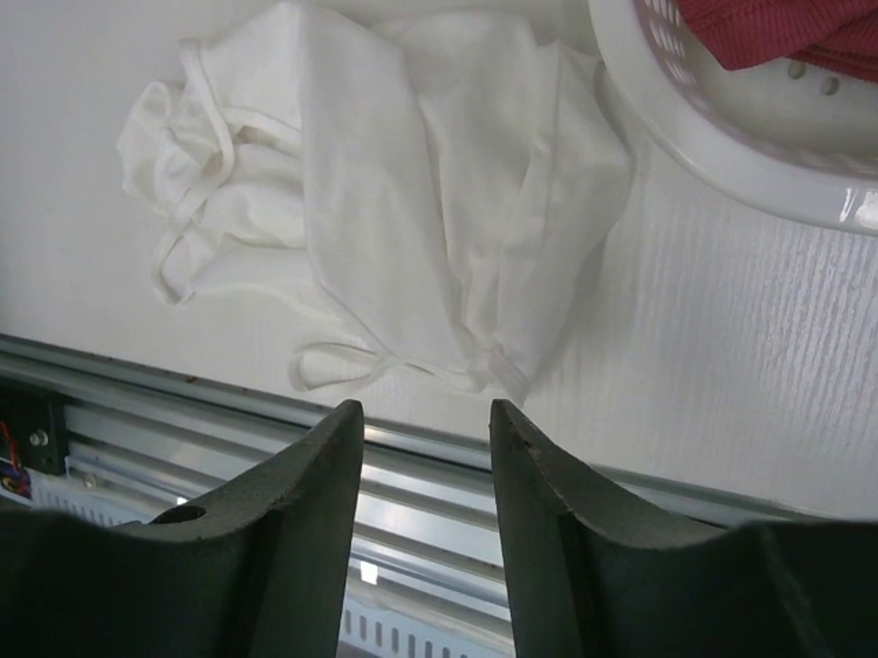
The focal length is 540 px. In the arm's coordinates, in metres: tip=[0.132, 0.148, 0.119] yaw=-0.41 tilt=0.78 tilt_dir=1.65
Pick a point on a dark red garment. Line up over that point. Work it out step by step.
Dark red garment: pixel (748, 33)
Going straight down, the gripper lands at: (499, 356)
Gap right in the image ≈ 0.073 m
Gap up in the image ≈ 0.105 m
Image right, in the arm's axes = (cos(yaw), sin(yaw)) = (cos(-0.41), sin(-0.41)) = (0.917, -0.399)
Image up, in the arm's axes = (-sin(yaw), cos(yaw)) = (0.399, 0.917)
Move = gap right × image right + gap up × image up = 0.073 × (0.917, -0.399) + 0.105 × (0.399, 0.917) = (0.109, 0.067) m
New position = tip + move = (0.132, 0.148) + (0.109, 0.067) = (0.241, 0.215) m
Distance to move = √(0.109² + 0.067²) = 0.128 m
Lined up to begin with (within 0.02 m)? 0.128 ≥ 0.02, so no
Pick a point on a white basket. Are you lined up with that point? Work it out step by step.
White basket: pixel (778, 133)
Going straight down, the gripper lands at: (499, 356)
Gap right in the image ≈ 0.090 m
Gap up in the image ≈ 0.084 m
Image right, in the arm's axes = (cos(yaw), sin(yaw)) = (cos(-0.41), sin(-0.41)) = (0.917, -0.399)
Image up, in the arm's axes = (-sin(yaw), cos(yaw)) = (0.399, 0.917)
Move = gap right × image right + gap up × image up = 0.090 × (0.917, -0.399) + 0.084 × (0.399, 0.917) = (0.116, 0.041) m
New position = tip + move = (0.132, 0.148) + (0.116, 0.041) = (0.248, 0.189) m
Distance to move = √(0.116² + 0.041²) = 0.123 m
Lined up (within 0.02 m)? 0.123 ≥ 0.02, so no
